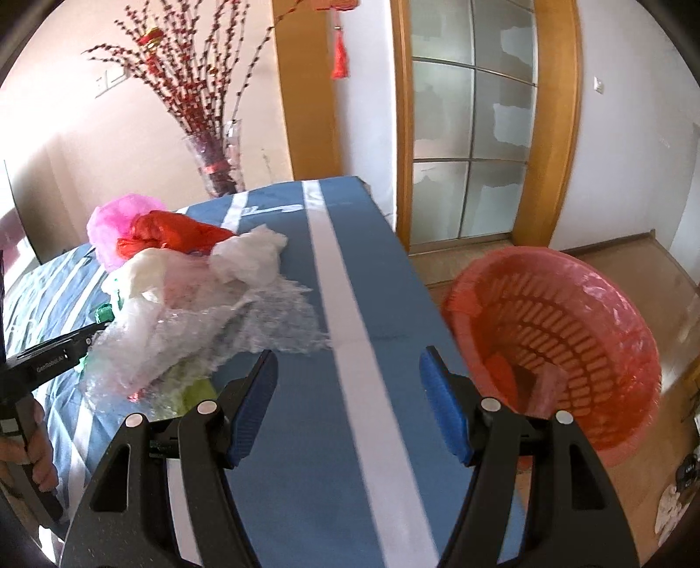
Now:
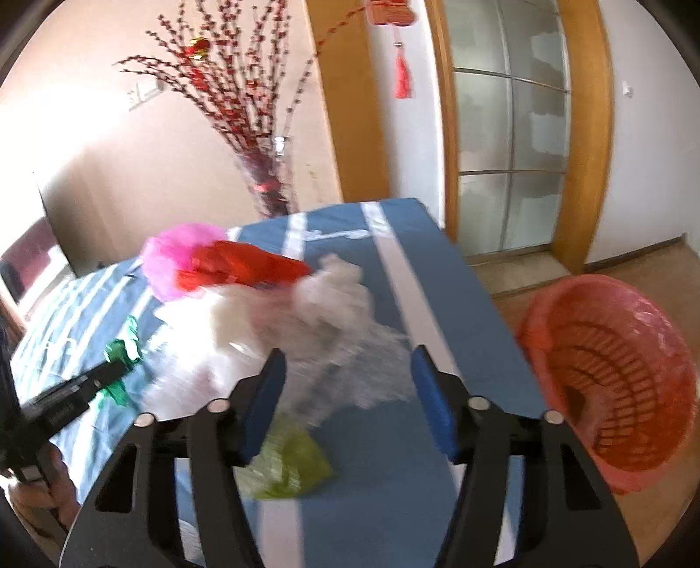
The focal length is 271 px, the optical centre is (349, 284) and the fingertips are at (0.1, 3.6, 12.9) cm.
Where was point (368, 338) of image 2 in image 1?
[269, 290]
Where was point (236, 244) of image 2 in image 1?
[169, 213]
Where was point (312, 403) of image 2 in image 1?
[215, 350]
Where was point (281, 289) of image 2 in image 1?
[207, 254]
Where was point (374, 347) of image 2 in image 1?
[273, 297]
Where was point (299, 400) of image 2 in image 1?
[205, 347]
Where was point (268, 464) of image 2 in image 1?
[171, 407]
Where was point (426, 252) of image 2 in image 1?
[353, 222]
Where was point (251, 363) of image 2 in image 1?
[154, 308]
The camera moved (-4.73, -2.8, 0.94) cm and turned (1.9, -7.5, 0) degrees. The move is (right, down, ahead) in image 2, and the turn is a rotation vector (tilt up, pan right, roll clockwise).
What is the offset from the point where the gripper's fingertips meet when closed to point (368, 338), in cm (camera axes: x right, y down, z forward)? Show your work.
Match in image 1: (269, 290)
Lens distortion: small
Without the rotation = (269, 290) rotated by (-1.9, 7.5, 0) degrees = (306, 299)
Disparity in x = 306 - 368 = -62 px
Pixels from centre = 306 - 349 = -43 px
Depth = (focal length * move right - pixels from centre * move ahead) / disparity = (271 * (-4.73) - (-43) * 0.94) / (-62) = (-1281.83 - (-40.42)) / (-62) = -1241.41 / (-62) = 20.0 cm
Right of the camera = (x - centre x) * depth / focal length = (368 - 349) * 20.0 / 271 = 1.4 cm
Down from the camera = (y - centre y) * depth / focal length = (338 - 284) * 20.0 / 271 = 4.0 cm
From the fingertips = (right, down, depth) - fingertips = (1.4, 4.0, 20.0) - (0.1, 3.6, 12.9) = (1.3, 0.4, 7.1) cm
Between the fingers? no
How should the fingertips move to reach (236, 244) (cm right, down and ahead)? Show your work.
Match in image 1: (169, 213)
Lens distortion: too large to triangulate
Depth by eye ≈ 24.6 cm
Right of the camera ≈ -11.0 cm
Down from the camera ≈ -3.9 cm
From the fingertips = (right, down, depth) - fingertips = (-11.0, -3.9, 24.6) - (0.1, 3.6, 12.9) = (-11.1, -7.5, 11.7) cm
Between the fingers? no
